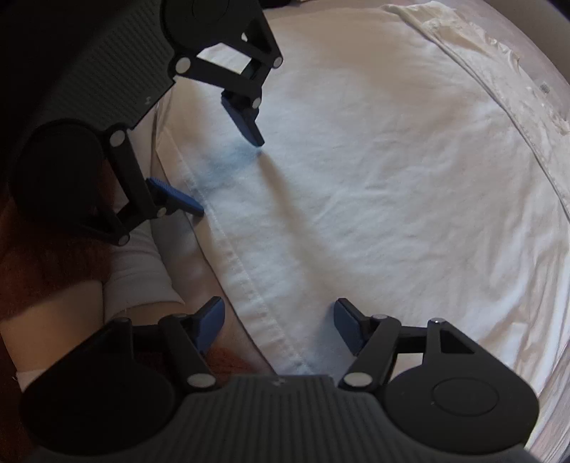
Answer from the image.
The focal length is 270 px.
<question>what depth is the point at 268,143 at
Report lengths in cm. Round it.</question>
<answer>About 18 centimetres.</answer>
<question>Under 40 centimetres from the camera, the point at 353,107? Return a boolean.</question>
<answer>True</answer>
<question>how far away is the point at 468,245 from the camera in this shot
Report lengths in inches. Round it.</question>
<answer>About 6 inches.</answer>
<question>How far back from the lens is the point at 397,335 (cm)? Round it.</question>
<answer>About 7 centimetres.</answer>
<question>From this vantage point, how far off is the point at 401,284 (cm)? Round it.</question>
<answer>About 15 centimetres.</answer>
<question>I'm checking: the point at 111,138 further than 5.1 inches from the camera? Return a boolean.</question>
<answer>False</answer>
